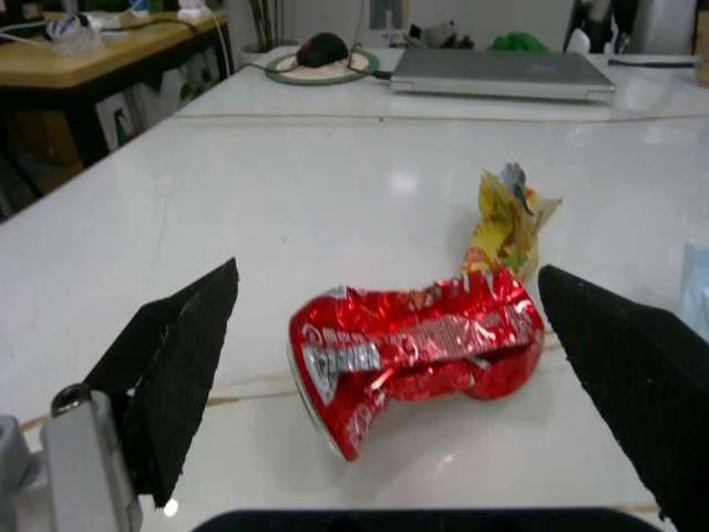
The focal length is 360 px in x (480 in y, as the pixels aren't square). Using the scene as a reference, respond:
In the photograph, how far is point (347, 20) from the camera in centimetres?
232.5

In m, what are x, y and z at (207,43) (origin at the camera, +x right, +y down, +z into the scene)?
(-0.555, -0.668, 1.396)

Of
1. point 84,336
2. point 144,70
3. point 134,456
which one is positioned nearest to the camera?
point 134,456

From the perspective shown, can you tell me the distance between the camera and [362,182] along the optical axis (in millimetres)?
380

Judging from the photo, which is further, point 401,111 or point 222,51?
point 222,51

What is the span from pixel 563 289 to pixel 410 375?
0.082 metres

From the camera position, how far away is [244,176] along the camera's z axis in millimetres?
398

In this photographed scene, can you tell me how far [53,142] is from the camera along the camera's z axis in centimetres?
228.8

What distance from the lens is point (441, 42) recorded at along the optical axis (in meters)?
1.942

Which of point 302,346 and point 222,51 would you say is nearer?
point 302,346

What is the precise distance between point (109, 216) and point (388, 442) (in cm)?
32.5

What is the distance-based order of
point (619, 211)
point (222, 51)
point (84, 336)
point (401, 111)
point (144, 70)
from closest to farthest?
point (84, 336)
point (619, 211)
point (401, 111)
point (144, 70)
point (222, 51)

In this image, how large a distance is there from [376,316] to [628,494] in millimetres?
136

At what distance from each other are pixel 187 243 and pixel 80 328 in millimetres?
95

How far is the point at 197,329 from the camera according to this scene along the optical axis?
0.092 m

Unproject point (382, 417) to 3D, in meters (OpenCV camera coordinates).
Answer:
(0.019, 0.062, 0.202)

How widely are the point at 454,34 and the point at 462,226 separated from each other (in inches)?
78.28

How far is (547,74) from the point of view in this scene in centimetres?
53.6

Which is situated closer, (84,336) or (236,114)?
(84,336)

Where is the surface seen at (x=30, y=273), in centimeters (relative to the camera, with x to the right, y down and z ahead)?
(-26.9, 0.1, 30.0)

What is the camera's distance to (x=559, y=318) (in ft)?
0.353

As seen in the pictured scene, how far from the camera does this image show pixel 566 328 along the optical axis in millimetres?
105

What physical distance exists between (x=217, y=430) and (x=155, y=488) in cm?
13.4
